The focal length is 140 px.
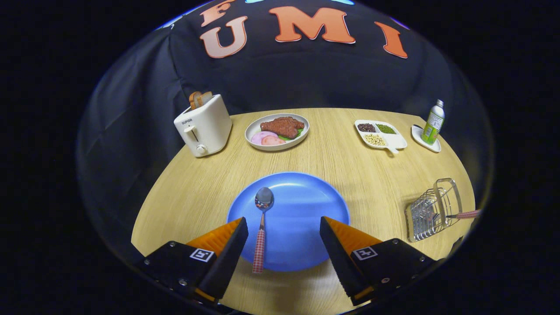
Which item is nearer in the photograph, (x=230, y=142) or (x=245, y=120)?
(x=230, y=142)

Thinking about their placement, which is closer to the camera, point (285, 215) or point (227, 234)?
point (227, 234)

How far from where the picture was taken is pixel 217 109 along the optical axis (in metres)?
0.41

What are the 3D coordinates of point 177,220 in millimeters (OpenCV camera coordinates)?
(-256, 158, 251)

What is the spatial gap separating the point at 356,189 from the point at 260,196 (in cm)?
19.3

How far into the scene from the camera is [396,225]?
176 millimetres

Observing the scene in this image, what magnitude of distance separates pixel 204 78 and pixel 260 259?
98.0 centimetres

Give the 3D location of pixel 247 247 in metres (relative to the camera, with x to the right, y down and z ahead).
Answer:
(-0.058, 0.158, 0.192)

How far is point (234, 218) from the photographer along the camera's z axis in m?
0.23

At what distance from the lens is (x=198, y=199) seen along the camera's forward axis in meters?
0.30

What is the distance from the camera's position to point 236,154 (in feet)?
1.36

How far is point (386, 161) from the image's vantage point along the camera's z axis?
30.3cm

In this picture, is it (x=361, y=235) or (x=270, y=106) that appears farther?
(x=270, y=106)

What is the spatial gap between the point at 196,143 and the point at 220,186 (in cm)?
18.7

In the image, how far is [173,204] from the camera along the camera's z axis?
0.29 m

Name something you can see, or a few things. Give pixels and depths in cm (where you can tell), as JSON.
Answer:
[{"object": "small green bottle", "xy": [433, 117]}, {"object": "red checked handle", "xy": [467, 215]}, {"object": "white saucer", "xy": [433, 148]}, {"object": "round blue plate", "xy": [302, 210], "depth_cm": 24.4}, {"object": "round wooden table", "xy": [332, 162], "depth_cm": 33.4}, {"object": "silver wire cutlery holder", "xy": [431, 212]}]

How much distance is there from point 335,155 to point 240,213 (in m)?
0.27

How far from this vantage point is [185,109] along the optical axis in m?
0.73
